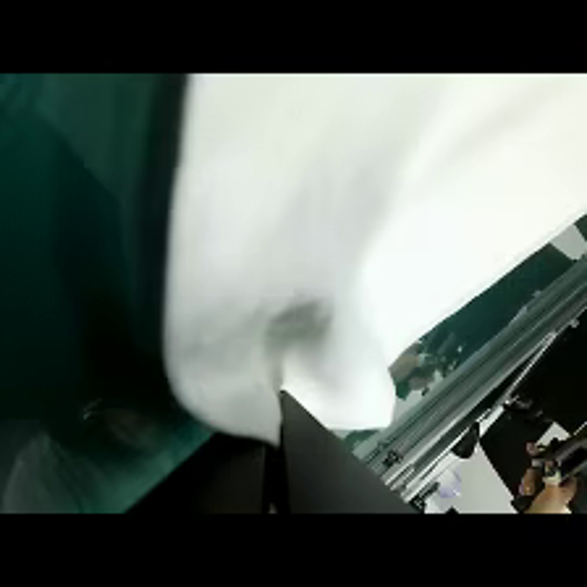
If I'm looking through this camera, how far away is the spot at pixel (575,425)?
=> Roughly 611 mm
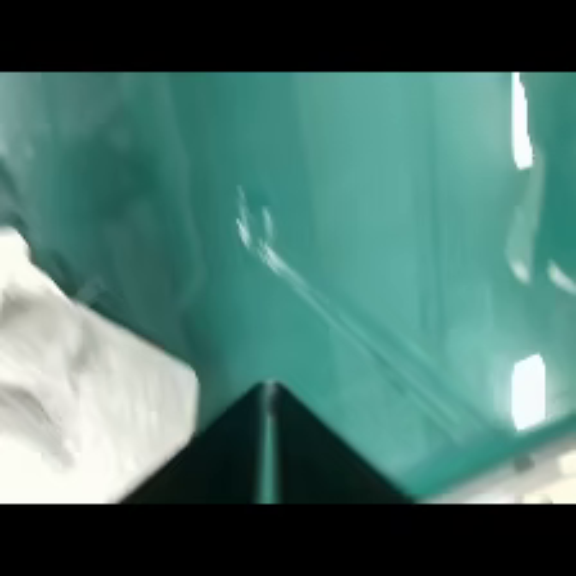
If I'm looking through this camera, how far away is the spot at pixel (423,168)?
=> Roughly 315 mm
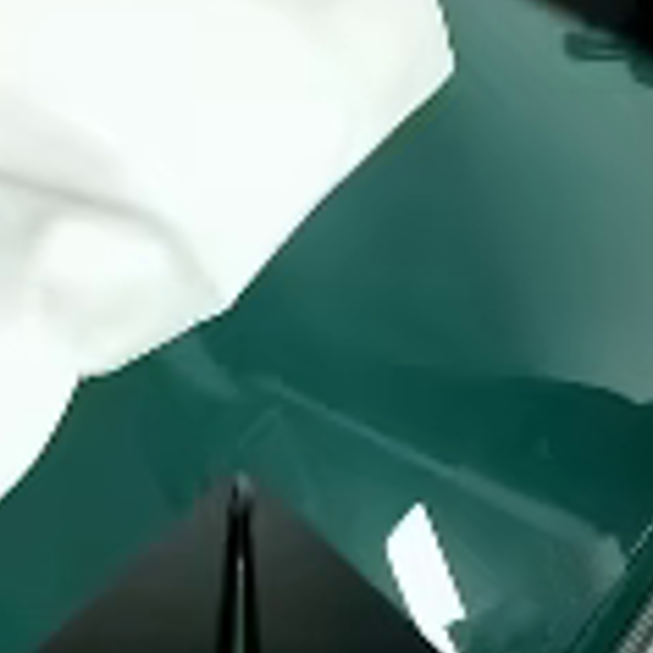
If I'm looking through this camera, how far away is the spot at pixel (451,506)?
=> Roughly 580 mm
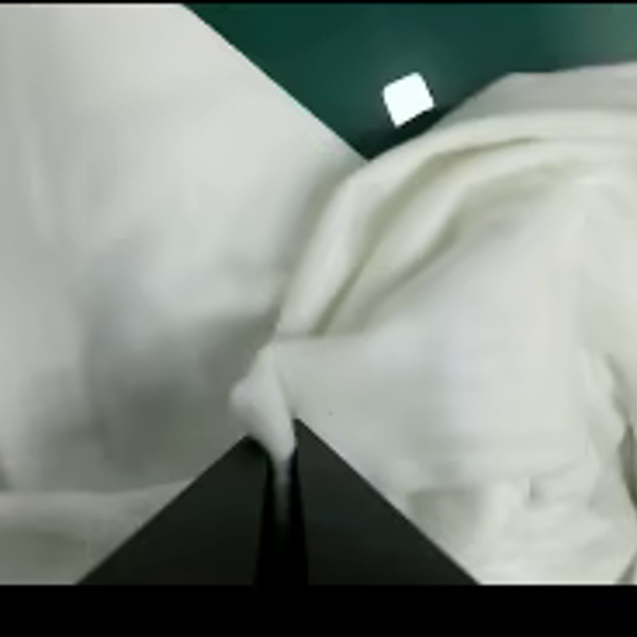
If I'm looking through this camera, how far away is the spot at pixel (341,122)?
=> Roughly 216 mm
